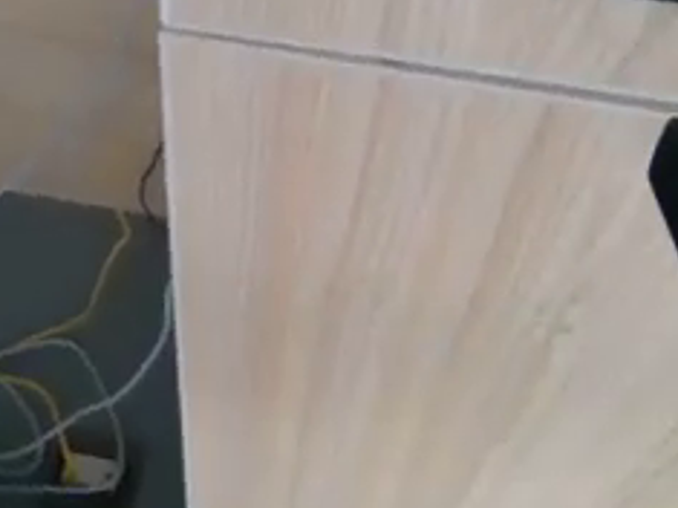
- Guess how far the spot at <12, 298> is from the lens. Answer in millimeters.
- 1200 millimeters
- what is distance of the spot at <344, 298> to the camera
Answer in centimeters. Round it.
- 61 centimeters
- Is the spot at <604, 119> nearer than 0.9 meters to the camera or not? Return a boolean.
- true
